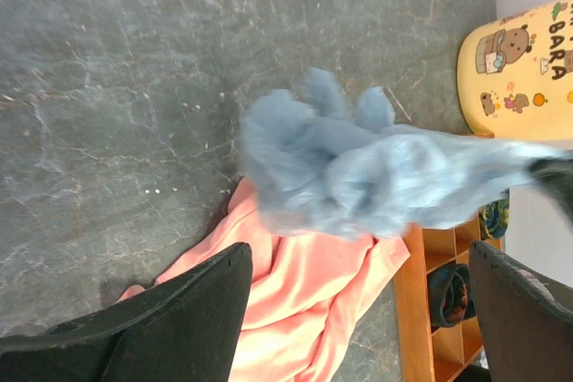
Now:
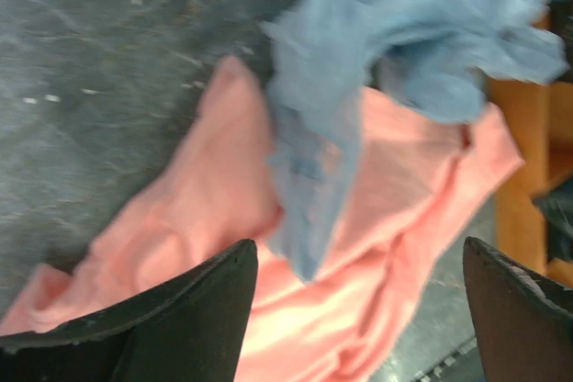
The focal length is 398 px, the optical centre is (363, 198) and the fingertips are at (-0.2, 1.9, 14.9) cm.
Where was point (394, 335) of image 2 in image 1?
[331, 370]
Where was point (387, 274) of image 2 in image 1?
[327, 325]
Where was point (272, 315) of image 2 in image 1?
[257, 335]
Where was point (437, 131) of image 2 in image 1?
[358, 234]
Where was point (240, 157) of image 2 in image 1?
[248, 233]
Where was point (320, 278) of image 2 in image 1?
[287, 316]
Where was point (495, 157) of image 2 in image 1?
[393, 251]
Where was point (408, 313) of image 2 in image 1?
[340, 355]
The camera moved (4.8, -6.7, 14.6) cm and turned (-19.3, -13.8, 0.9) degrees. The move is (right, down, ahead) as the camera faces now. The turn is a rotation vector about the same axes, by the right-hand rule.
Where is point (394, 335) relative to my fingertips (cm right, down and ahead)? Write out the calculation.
Match in image 1: (331, 370)
Lens distortion: small
Corrected for the turn = (331, 370) rotated by (19.3, 13.8, -0.9) degrees = (429, 226)
Disparity in y = 226 − 335 = -109 px
Pixels from centre = 226 − 198 = 28 px
Depth = (focal length × move down − pixels from centre × move ahead) ÷ disparity = (398 × (-6.7) − 28 × 14.6) ÷ (-109) = (-2666.6 − 408.8) ÷ (-109) = -3075.4 ÷ (-109) = 28.2 cm
Right of the camera = (x − centre x) × depth ÷ focal length = (394 − 363) × 28.2 ÷ 398 = 2.2 cm
Down from the camera = (y − centre y) × depth ÷ focal length = (335 − 198) × 28.2 ÷ 398 = 9.7 cm
Offset = (right, down, depth) − fingertips = (2.2, 9.7, 28.2) − (-0.2, 1.9, 14.9) = (2.4, 7.8, 13.3) cm
Between the fingers? no
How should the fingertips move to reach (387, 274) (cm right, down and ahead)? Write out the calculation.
Match in image 1: (327, 325)
Lens distortion: small
Corrected for the turn = (327, 325) rotated by (19.3, 13.8, -0.9) degrees = (425, 186)
Disparity in y = 186 − 274 = -88 px
Pixels from centre = 186 − 198 = -12 px
Depth = (focal length × move down − pixels from centre × move ahead) ÷ disparity = (398 × (-6.7) − (-12) × 14.6) ÷ (-88) = (-2666.6 − (-175.2)) ÷ (-88) = -2491.4 ÷ (-88) = 28.3 cm
Right of the camera = (x − centre x) × depth ÷ focal length = (387 − 363) × 28.3 ÷ 398 = 1.7 cm
Down from the camera = (y − centre y) × depth ÷ focal length = (274 − 198) × 28.3 ÷ 398 = 5.4 cm
Offset = (right, down, depth) − fingertips = (1.7, 5.4, 28.3) − (-0.2, 1.9, 14.9) = (1.9, 3.5, 13.4) cm
Between the fingers? no
